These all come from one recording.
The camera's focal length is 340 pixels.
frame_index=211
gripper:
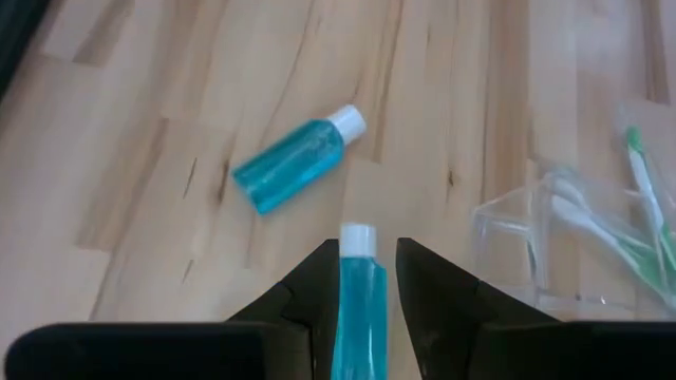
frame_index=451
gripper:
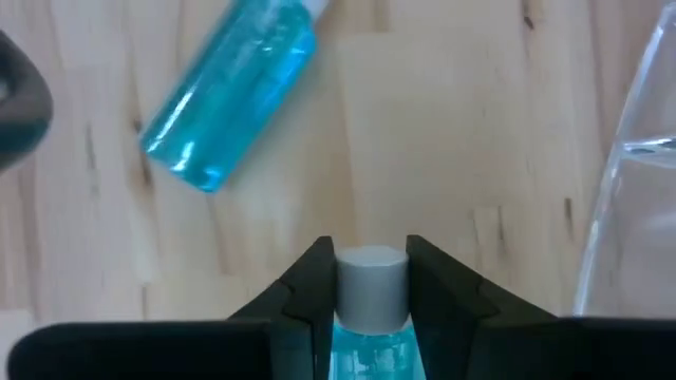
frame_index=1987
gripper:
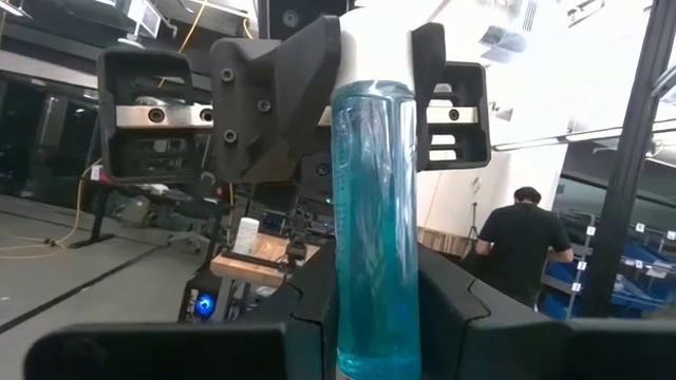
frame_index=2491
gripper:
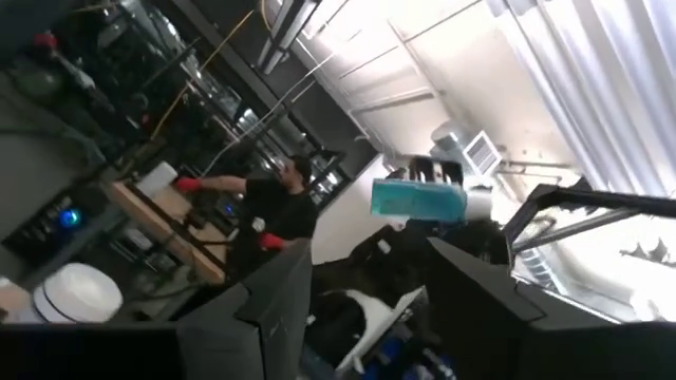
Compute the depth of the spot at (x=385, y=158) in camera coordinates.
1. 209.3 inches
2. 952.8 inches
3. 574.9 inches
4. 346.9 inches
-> 1
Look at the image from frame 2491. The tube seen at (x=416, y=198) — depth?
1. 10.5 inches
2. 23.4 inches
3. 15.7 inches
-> 1
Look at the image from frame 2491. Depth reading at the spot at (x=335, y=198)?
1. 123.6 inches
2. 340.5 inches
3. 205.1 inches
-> 3
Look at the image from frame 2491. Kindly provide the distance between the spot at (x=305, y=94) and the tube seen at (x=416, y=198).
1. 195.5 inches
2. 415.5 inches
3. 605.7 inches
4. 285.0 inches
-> 1
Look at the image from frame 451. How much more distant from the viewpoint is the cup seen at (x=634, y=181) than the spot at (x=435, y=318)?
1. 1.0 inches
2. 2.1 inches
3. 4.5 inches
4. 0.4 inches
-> 2
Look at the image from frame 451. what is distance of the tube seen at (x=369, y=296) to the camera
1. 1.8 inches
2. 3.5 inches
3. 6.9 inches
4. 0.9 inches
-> 2
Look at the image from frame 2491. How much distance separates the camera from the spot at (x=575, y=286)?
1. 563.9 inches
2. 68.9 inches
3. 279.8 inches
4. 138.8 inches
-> 4
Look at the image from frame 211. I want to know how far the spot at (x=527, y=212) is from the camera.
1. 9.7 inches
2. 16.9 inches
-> 1
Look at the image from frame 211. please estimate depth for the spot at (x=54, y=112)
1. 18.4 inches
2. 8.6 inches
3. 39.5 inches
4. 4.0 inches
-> 2
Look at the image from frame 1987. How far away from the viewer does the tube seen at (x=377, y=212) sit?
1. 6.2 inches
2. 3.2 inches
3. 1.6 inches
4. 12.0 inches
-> 2
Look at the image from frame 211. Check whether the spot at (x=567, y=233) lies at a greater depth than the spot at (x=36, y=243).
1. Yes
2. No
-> 1
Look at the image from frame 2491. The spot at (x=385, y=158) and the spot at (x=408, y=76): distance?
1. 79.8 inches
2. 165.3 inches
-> 1
